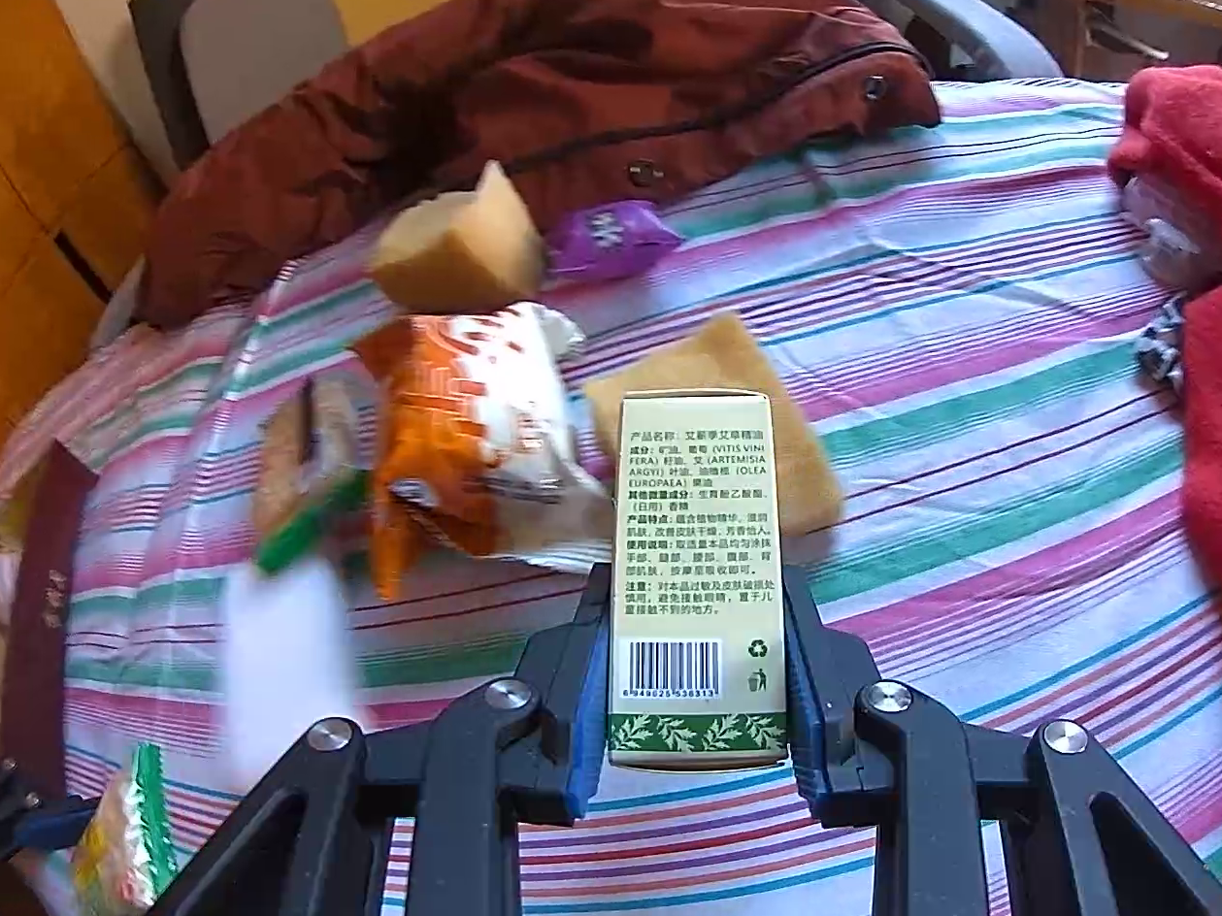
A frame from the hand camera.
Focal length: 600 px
After applying np.flipud to the image, which would appear lower, the maroon jacket near (x=640, y=71) or the yellow sponge chunk near (x=462, y=250)? Return JSON. -> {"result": "the maroon jacket"}
A caption banner slides in from one edge of the photo. From which edge, top or bottom, must it come to cover the maroon jacket near (x=640, y=71) before the yellow sponge chunk near (x=462, y=250)? Return JSON. -> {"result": "top"}
